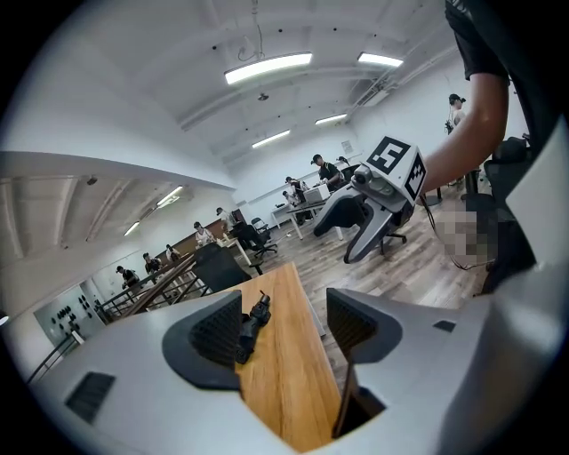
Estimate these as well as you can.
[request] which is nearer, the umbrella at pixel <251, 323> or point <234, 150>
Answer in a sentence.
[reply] Of the umbrella at pixel <251, 323> and point <234, 150>, nearest the camera position is the umbrella at pixel <251, 323>.
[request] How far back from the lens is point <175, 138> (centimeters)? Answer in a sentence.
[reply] Relative to the camera, point <175, 138> sits at a depth of 174.9 cm.
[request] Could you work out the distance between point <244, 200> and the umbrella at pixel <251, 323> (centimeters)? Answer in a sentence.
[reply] The vector from point <244, 200> to the umbrella at pixel <251, 323> has a length of 492.7 cm.
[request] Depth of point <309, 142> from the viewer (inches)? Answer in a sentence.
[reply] From the lens, point <309, 142> is about 188.9 in away.
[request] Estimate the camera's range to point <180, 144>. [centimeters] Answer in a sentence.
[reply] Point <180, 144> appears at a camera distance of 186.1 cm.
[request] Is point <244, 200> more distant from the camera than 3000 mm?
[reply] yep
